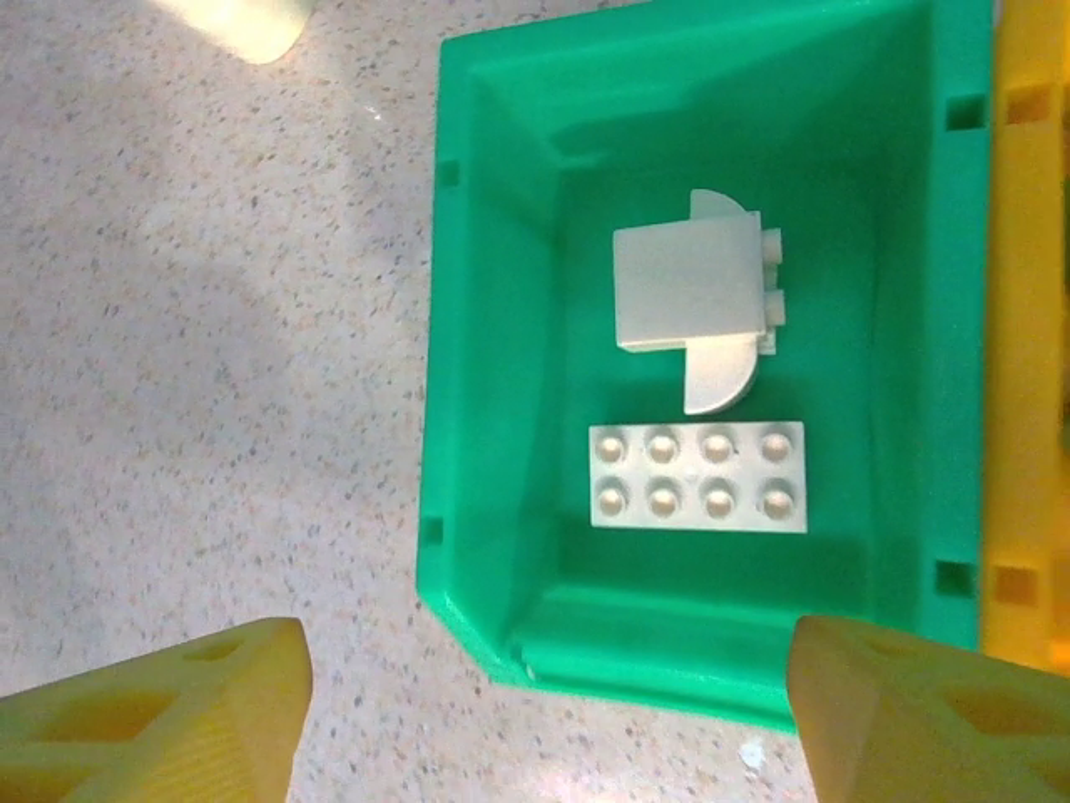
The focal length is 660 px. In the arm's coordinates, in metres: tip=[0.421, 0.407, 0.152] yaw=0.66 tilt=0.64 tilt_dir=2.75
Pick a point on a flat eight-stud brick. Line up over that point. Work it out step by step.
Flat eight-stud brick: pixel (698, 477)
Where the gripper would land: (684, 545)
Gap right in the image ≈ 0.008 m
Gap up in the image ≈ 0.023 m
Image right, in the arm's axes = (cos(yaw), sin(yaw)) = (cos(0.66), sin(0.66)) = (0.790, 0.613)
Image up, in the arm's axes = (-sin(yaw), cos(yaw)) = (-0.613, 0.790)
Move = gap right · image right + gap up · image up = 0.008 · (0.790, 0.613) + 0.023 · (-0.613, 0.790) = (-0.008, 0.023) m
Goal = tip + move = (0.421, 0.407) + (-0.008, 0.023) = (0.413, 0.430) m
Distance to move = √((-0.008)² + 0.023²) = 0.024 m
Lined up already (within 0.02 m)? 0.024 ≥ 0.02, so no
